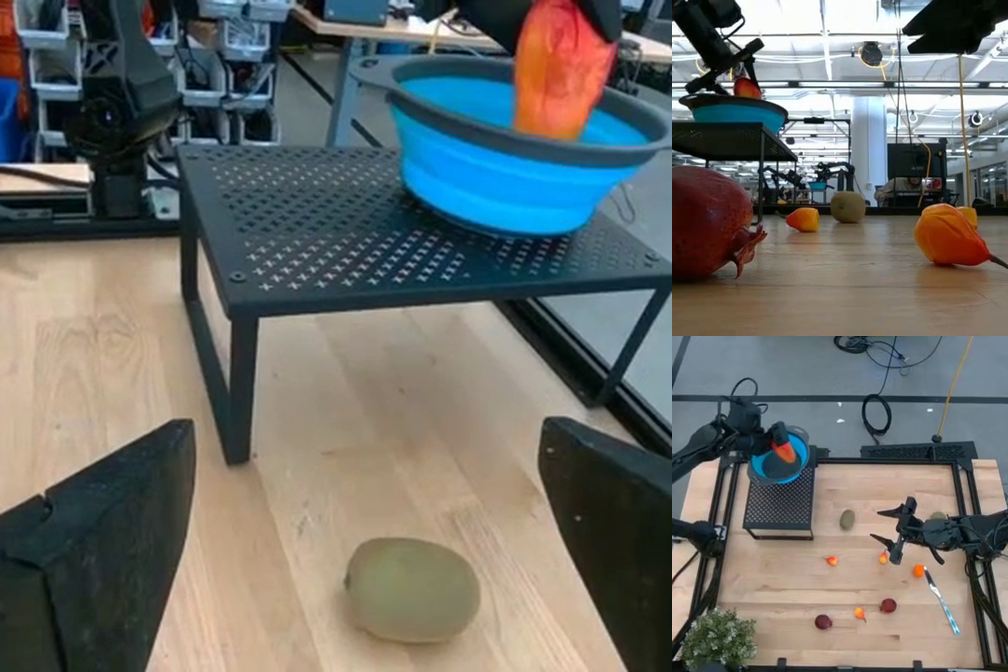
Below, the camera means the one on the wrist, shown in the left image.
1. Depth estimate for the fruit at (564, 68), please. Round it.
38 cm
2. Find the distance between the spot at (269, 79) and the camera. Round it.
213 cm
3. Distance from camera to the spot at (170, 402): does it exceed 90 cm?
no
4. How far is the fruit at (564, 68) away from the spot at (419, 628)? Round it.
34 cm
